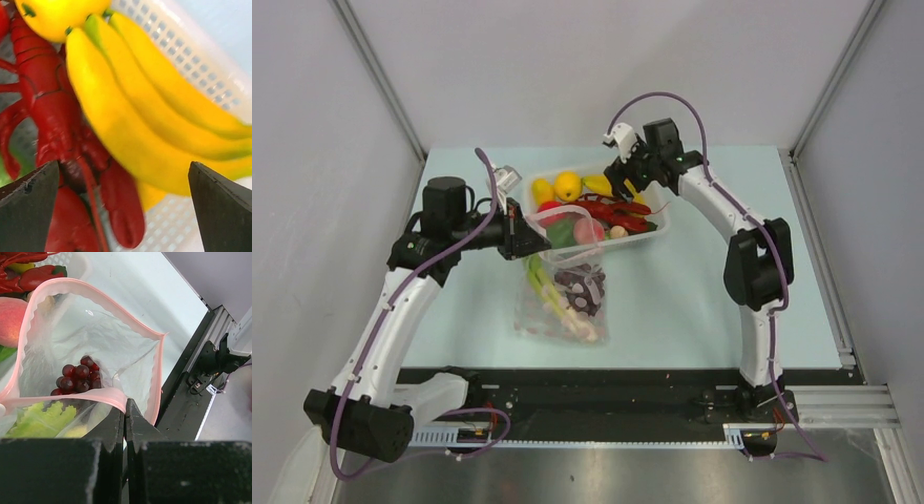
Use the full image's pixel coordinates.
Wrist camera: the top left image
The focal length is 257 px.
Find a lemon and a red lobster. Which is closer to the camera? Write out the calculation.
Lemon: at (60, 1), depth ≈ 19.1 cm
Red lobster: at (53, 123), depth ≈ 21.3 cm
Depths: 19.1 < 21.3
Closer to the camera: lemon
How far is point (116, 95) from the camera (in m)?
0.191
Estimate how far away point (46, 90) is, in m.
0.215
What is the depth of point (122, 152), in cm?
19.1
